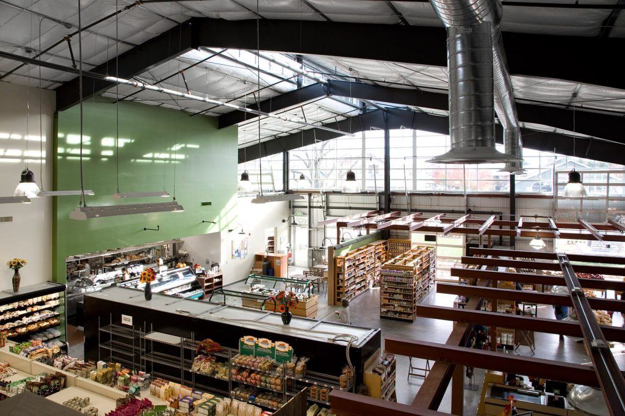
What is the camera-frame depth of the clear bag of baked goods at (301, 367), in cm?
582.4
